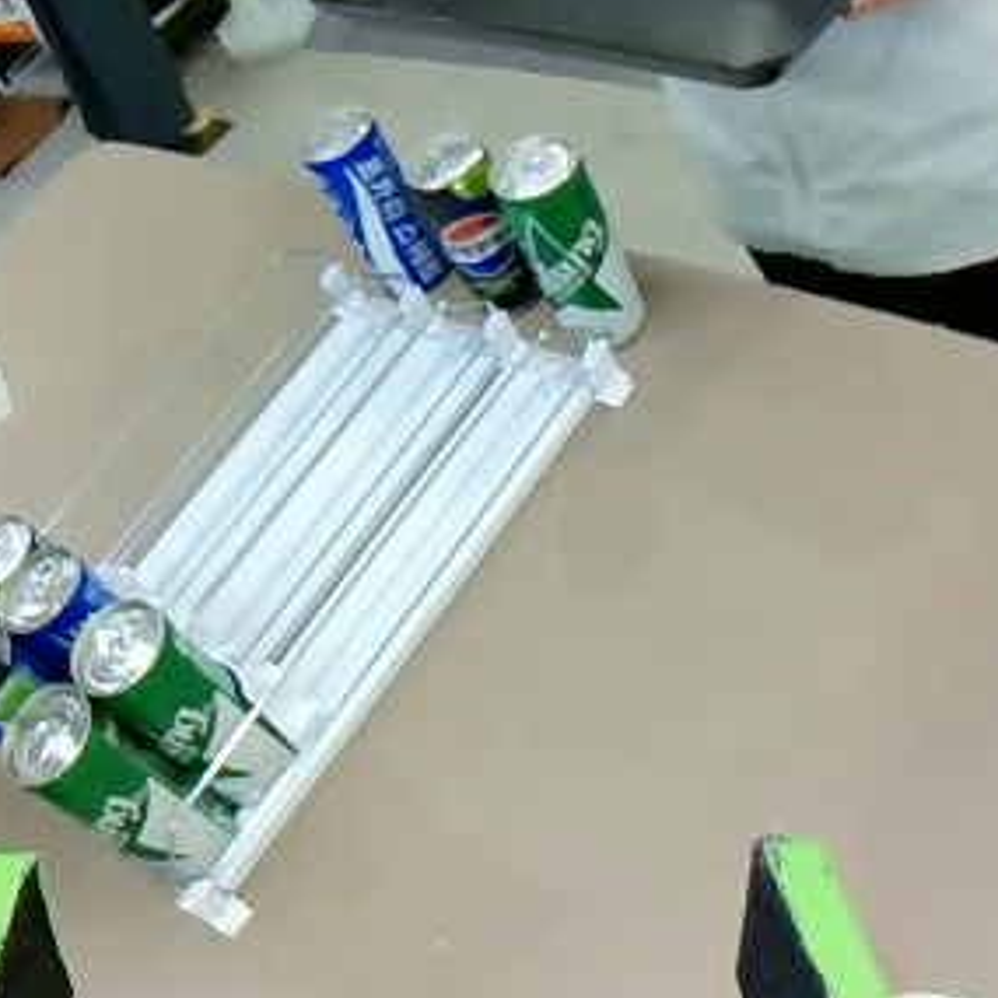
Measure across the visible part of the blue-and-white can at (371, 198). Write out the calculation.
Real size ≈ 13.5 cm
Opposite edges: (325, 116), (423, 290)
Apparent size = √((423 − 325)² + (290 − 116)²) = 200 px
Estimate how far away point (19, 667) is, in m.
0.625
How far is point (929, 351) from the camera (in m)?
0.655
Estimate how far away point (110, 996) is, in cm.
63.0
